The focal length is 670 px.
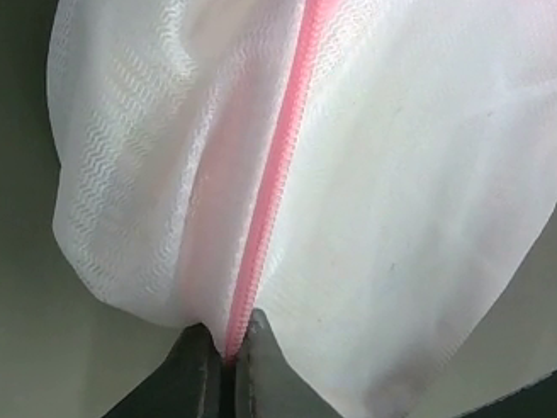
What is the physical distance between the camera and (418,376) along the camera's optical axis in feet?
0.67

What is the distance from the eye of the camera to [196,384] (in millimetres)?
96

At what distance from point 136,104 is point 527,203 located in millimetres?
143

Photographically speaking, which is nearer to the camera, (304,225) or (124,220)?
(124,220)

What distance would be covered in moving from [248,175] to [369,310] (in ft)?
0.28

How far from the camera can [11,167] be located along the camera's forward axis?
0.15 m

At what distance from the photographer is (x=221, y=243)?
0.387ft

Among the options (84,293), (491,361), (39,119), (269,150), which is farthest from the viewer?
(491,361)

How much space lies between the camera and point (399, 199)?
192mm

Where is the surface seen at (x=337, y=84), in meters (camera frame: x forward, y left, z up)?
(0.165, -0.014, 0.030)

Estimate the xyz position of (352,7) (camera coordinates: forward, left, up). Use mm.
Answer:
(148, -16, 44)

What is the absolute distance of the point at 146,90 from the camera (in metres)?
0.12

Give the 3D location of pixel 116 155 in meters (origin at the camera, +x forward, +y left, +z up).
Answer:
(0.125, 0.031, 0.010)

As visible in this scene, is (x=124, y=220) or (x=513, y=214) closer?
(x=124, y=220)

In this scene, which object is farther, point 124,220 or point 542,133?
point 542,133

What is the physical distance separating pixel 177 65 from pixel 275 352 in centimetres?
5.4

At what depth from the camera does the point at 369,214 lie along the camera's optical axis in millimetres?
185

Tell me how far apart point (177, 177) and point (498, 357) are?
0.33 metres

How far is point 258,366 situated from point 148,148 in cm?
4.7

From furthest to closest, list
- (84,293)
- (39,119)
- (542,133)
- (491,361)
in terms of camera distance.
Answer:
1. (491,361)
2. (542,133)
3. (84,293)
4. (39,119)

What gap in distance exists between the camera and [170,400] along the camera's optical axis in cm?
9.0

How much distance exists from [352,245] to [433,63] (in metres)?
0.05

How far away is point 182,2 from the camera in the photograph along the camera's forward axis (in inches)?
4.73
